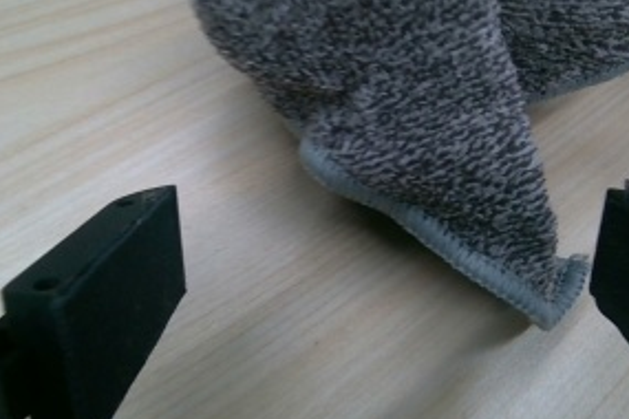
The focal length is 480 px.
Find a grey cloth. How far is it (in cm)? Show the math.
Position in the image: (349, 7)
Opposite edges: (318, 179), (501, 20)
Span in pixels = sqrt((501 - 318)^2 + (179 - 20)^2) = 242 px
True span ≈ 5.5 cm
Distance from the camera = focal length * true span / span in pixels = 480 * 5.5 / 242 = 10.9 cm
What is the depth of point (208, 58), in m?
0.160
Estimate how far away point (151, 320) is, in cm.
8.1
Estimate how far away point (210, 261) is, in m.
0.126
